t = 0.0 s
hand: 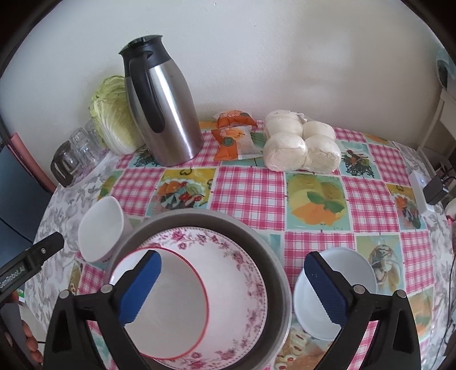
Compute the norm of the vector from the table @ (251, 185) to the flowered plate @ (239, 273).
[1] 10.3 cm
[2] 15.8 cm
2

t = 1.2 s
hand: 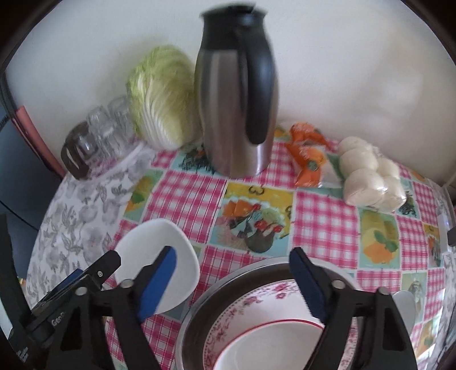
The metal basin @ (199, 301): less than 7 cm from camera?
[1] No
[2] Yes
1

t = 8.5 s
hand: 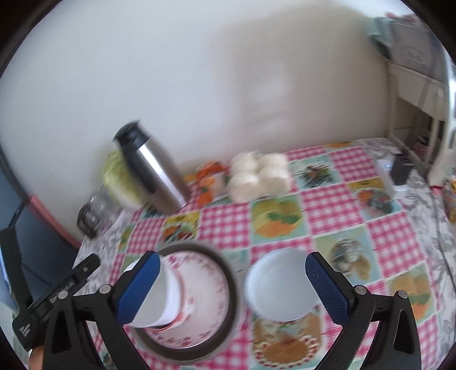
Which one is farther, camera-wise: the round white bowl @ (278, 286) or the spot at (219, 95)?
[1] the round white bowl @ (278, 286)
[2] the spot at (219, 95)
2

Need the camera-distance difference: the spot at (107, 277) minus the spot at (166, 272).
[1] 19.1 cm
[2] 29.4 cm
1

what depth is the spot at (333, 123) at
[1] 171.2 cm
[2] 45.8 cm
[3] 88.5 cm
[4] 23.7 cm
2

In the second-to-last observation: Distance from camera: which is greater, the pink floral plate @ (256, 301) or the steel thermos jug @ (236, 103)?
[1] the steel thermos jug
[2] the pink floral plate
1

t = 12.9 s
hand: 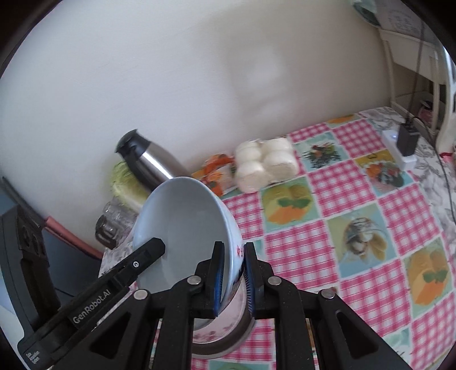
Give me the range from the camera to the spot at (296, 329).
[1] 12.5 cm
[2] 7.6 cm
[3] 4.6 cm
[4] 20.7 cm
3

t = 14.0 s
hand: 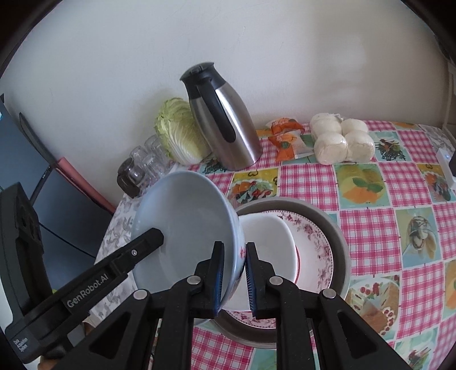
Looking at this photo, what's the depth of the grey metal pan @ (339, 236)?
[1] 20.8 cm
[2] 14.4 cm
1

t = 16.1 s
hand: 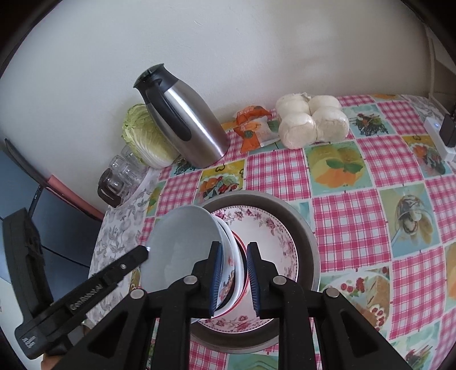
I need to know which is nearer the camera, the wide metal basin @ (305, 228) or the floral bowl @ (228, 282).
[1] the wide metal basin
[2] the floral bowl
2

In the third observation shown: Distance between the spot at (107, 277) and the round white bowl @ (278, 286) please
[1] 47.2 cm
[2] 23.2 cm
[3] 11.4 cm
1

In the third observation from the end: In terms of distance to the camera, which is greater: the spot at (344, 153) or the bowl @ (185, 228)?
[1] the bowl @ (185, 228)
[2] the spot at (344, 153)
2

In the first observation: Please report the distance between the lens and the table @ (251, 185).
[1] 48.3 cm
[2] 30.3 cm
2

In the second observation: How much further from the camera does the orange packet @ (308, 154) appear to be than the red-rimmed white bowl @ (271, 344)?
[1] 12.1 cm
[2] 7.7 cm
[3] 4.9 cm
1

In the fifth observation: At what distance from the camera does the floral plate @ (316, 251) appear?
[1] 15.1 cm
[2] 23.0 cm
2

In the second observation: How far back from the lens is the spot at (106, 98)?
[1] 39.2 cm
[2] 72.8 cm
1

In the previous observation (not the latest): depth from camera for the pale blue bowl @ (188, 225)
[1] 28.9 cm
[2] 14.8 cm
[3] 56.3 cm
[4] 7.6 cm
2

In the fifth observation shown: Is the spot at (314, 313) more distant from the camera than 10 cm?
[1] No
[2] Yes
1

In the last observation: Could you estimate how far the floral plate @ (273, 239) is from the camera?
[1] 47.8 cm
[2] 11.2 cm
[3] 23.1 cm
3

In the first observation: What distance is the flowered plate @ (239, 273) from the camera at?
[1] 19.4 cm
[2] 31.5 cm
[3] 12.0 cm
1

